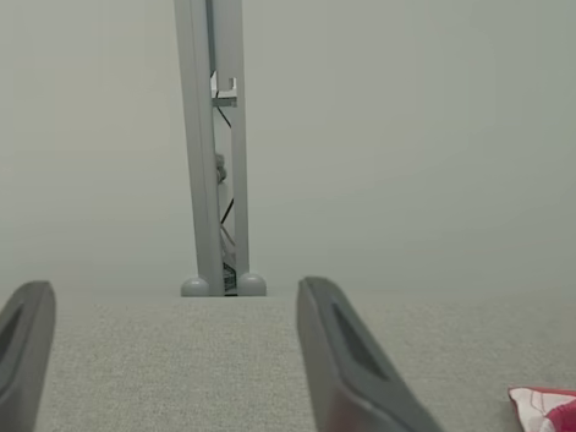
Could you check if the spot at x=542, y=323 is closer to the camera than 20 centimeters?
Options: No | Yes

No

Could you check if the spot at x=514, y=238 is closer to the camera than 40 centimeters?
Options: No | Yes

No

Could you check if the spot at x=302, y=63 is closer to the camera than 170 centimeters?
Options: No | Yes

Yes

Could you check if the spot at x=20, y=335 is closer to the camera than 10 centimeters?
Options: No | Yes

Yes

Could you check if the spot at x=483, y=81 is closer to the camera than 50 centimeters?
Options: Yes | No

No

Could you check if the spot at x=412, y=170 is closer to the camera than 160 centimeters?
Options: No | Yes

Yes

